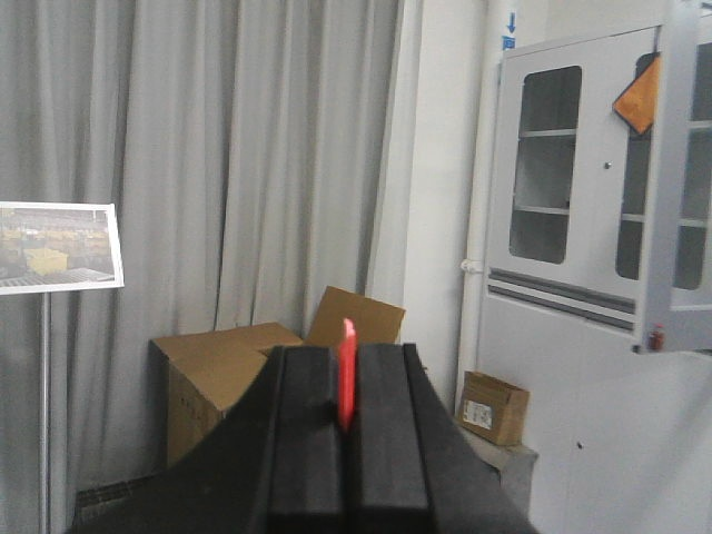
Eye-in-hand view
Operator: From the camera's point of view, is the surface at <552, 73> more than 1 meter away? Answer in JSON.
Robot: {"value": true}
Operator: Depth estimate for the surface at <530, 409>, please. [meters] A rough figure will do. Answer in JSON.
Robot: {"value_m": 1.9}
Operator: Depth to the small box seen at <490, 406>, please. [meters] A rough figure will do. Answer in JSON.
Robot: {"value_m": 1.9}
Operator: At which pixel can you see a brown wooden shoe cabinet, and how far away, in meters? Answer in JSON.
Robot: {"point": null, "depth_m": null}
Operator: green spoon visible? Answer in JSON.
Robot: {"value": false}
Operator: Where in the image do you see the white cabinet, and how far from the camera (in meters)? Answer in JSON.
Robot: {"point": [579, 246], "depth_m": 1.7}
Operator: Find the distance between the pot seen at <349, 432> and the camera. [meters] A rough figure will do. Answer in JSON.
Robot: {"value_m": null}
